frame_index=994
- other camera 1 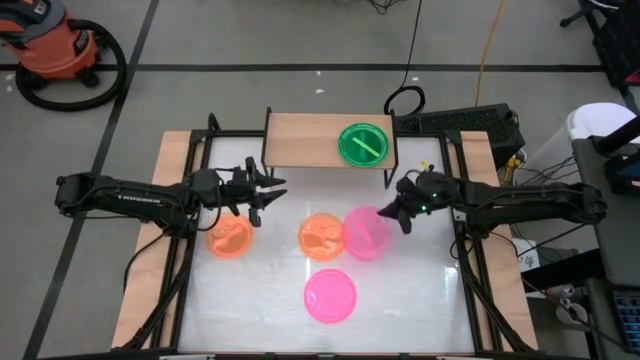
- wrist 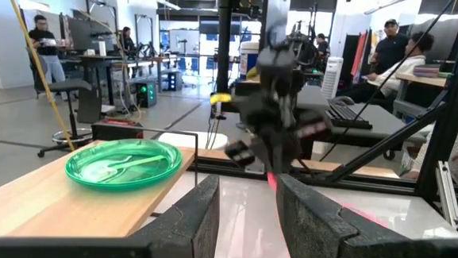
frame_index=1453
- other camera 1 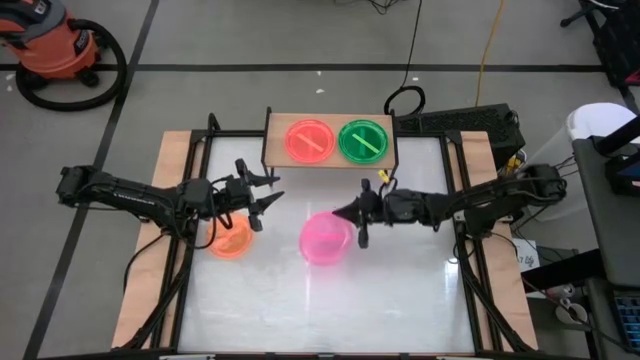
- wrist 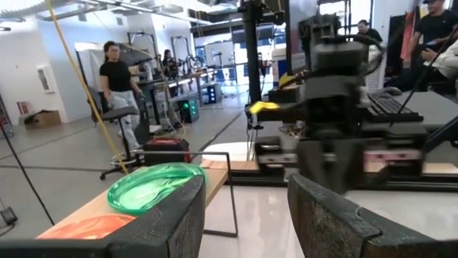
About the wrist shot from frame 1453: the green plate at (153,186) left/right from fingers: Left by 12.8 cm
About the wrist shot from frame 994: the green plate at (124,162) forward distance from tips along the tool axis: 25.1 cm
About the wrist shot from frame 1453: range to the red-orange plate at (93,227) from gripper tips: 29.4 cm
